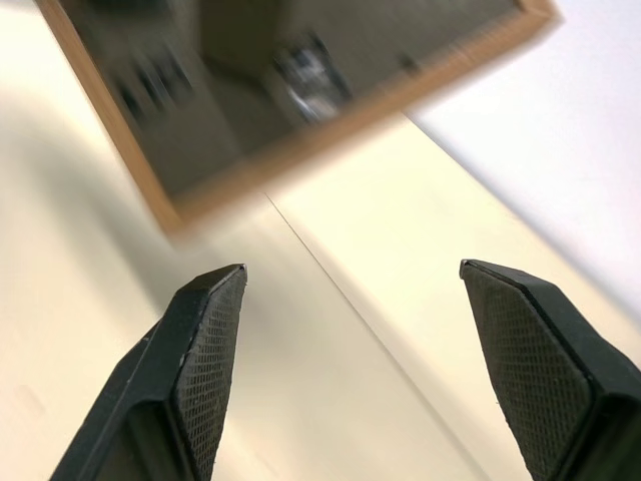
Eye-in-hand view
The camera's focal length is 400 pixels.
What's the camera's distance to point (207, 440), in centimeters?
approx. 7.1 cm

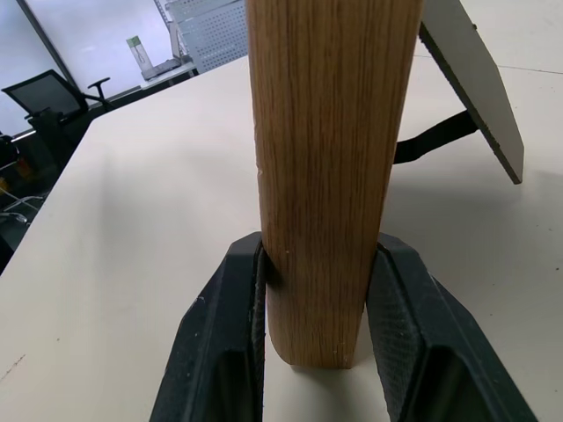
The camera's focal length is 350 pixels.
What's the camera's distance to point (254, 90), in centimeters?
approx. 6.7 cm

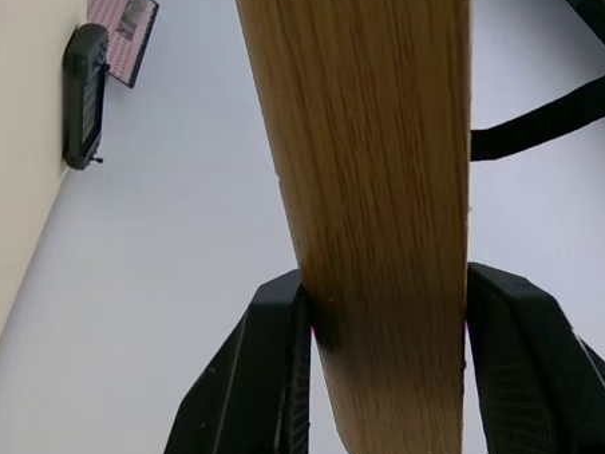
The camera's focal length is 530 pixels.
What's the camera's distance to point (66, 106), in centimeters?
approx. 63.3 cm

